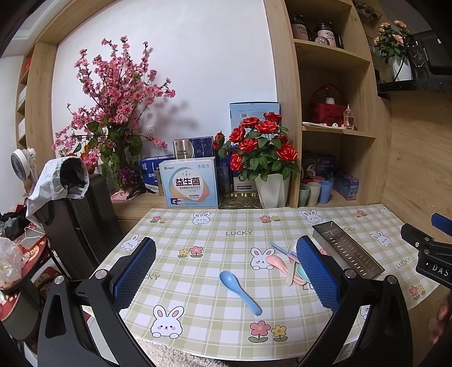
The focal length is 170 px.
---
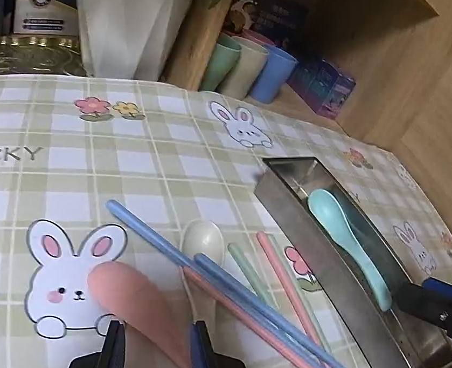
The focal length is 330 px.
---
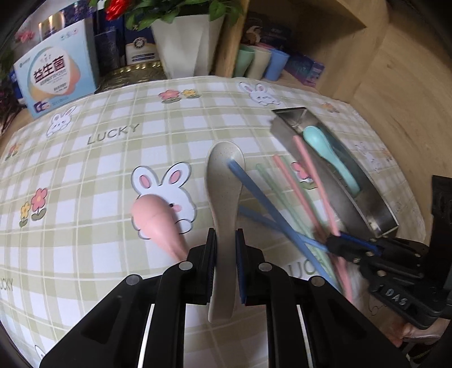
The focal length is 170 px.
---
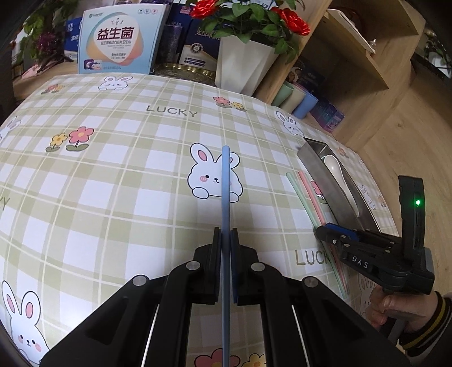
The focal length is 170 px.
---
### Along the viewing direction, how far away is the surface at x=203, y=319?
~118mm

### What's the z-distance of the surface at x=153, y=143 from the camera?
~216mm

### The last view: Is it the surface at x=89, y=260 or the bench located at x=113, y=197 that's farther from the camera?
The bench located at x=113, y=197

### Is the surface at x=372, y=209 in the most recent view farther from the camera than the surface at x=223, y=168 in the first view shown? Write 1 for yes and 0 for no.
0

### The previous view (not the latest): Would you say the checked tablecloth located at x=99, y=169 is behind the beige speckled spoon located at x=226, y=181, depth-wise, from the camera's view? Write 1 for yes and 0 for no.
1

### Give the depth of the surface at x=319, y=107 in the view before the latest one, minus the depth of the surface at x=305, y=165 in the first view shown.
-461mm

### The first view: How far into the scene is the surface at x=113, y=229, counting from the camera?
~761mm

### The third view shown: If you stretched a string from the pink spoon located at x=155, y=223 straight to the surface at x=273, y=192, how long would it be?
~143mm

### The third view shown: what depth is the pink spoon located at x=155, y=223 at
~155mm

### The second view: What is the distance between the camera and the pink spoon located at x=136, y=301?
~195mm

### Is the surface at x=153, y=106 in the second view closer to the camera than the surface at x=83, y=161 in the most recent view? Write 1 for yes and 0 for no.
0

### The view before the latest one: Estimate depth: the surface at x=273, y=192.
~213mm

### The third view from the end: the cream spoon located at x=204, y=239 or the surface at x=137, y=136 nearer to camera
The cream spoon located at x=204, y=239

